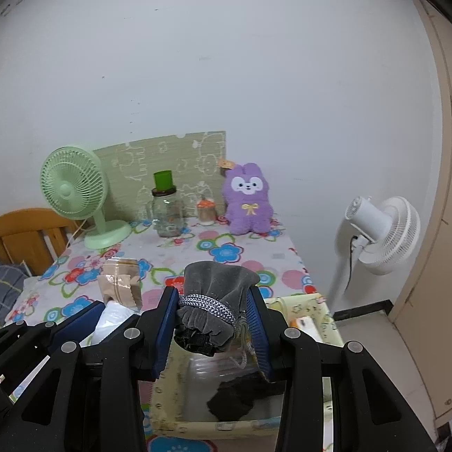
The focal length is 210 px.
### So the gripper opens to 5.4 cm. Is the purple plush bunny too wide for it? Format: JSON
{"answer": true}

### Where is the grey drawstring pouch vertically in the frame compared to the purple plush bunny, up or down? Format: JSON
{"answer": "down"}

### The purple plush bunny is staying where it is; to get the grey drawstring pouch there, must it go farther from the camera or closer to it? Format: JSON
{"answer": "farther"}

